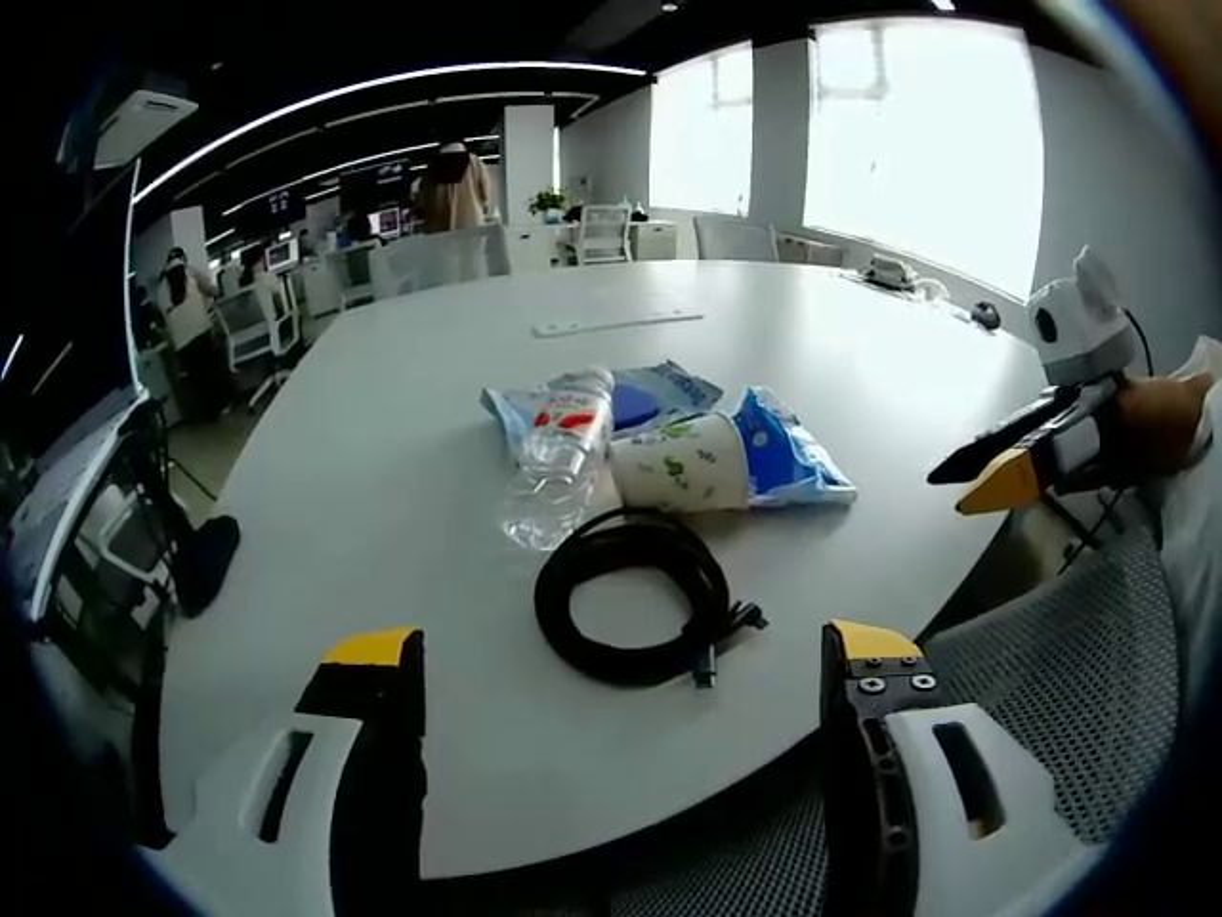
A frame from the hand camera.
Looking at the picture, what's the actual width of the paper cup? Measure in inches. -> 2.2
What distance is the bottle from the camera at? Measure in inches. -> 10.1
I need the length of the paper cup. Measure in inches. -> 3.3
